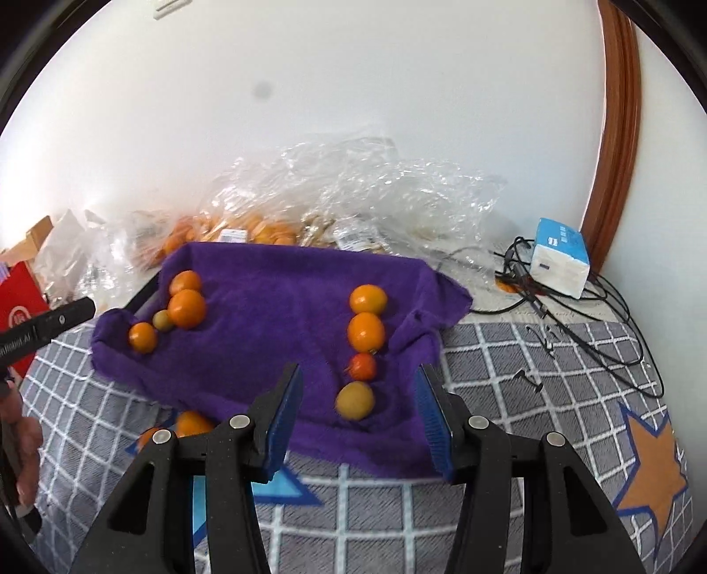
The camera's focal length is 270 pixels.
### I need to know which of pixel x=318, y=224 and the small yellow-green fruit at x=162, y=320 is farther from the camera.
pixel x=318, y=224

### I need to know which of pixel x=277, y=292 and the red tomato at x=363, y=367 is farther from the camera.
pixel x=277, y=292

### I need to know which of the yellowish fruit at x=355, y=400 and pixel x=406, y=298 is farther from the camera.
pixel x=406, y=298

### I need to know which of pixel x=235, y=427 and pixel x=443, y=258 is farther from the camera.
pixel x=443, y=258

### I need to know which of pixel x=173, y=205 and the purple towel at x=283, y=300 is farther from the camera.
pixel x=173, y=205

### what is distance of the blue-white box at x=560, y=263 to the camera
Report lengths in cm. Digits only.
28.8

